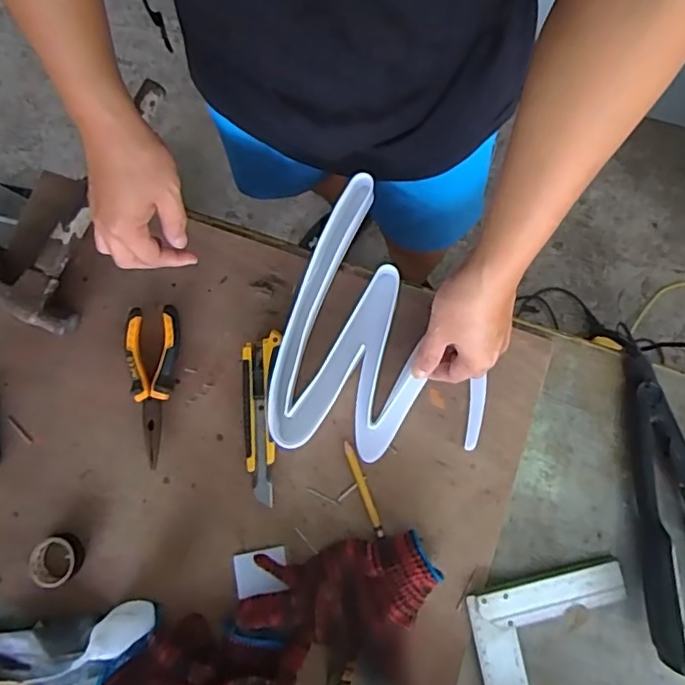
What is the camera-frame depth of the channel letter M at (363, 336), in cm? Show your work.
Edge pixels: (365, 174), (366, 463)
Actual span across the view ~ 29.4 cm
Span in pixels = sqrt((366 - 365)**2 + (463 - 174)**2) = 289 px
Focal length ~ 570 px
Distance = focal length * actual span / span in pixels = 570 * 29.4 / 289 = 58.0 cm
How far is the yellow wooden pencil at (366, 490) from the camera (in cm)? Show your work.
Edge pixels: (346, 442), (380, 538)
Actual span across the view ~ 10.0 cm
Span in pixels = sqrt((380 - 346)**2 + (538 - 442)**2) = 102 px
Distance = focal length * actual span / span in pixels = 570 * 10.0 / 102 = 55.9 cm
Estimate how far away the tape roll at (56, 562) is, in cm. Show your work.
Edge pixels: (28, 561), (83, 561)
Actual span across the view ~ 5.3 cm
Span in pixels = 83 - 28 = 55 px
Distance = focal length * actual span / span in pixels = 570 * 5.3 / 55 = 54.9 cm
